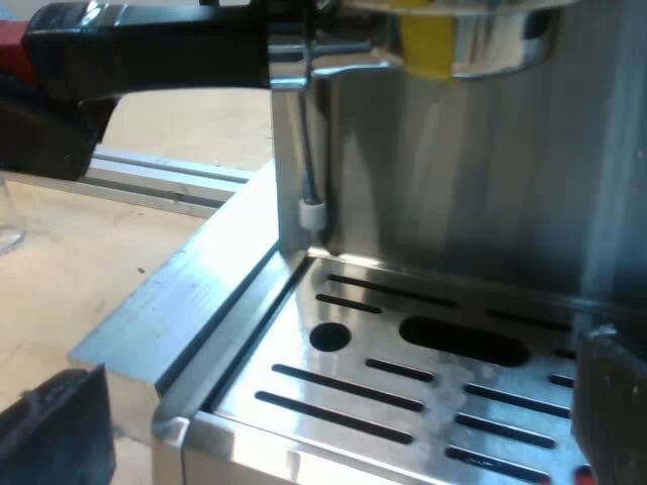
What's the spatial distance between the spot at pixel [233, 325] and the spot at pixel [225, 110]? I need it in cm. Leave out the unit. Answer: 40.3
What is the distance between the spot at pixel [289, 95] and the spot at pixel [166, 403], measured point to point? I need it in cm. Leave out the unit. Answer: 14.4
Estimate the camera's range to the spot at pixel [166, 403]. I need it in cm. Leave out the unit. Answer: 25.6
From the spot at pixel [463, 420], how far is the spot at pixel [469, 193]? I need it in cm. Leave out the unit. Answer: 10.0
Farther one, the spot at pixel [132, 38] or the spot at pixel [463, 420]? Answer: spot at pixel [463, 420]
Tell me the distance from the viewpoint to the spot at pixel [233, 325]. I need it in cm. Leave out the unit. Answer: 29.1
Depth estimate for the spot at pixel [289, 95], please. I need it in cm. Leave out the unit. Answer: 27.8
Checking: how far is the spot at pixel [225, 110] from my camera right now? I need it in cm. Leave out the unit. Answer: 64.4
